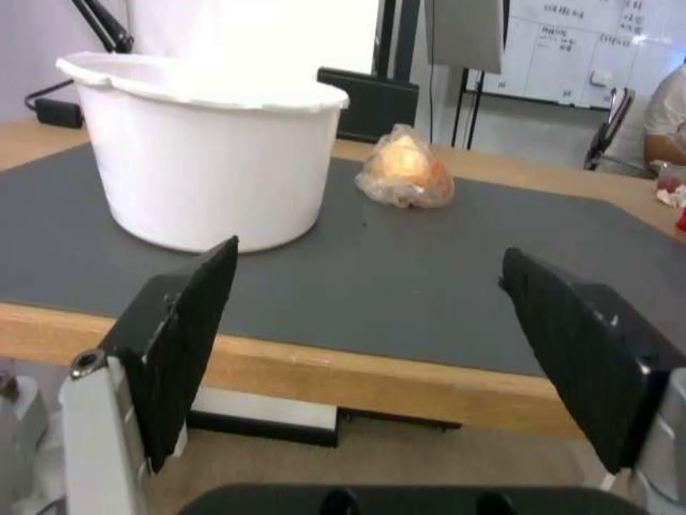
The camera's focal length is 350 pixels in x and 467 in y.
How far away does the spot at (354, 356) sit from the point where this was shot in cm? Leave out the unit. 20.5
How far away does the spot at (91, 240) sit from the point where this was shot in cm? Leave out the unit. 25.5
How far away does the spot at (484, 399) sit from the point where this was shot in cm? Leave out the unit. 20.2
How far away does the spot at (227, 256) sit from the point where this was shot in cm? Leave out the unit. 12.0
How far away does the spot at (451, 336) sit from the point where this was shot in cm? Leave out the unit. 23.0
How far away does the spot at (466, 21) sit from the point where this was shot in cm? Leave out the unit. 166.2
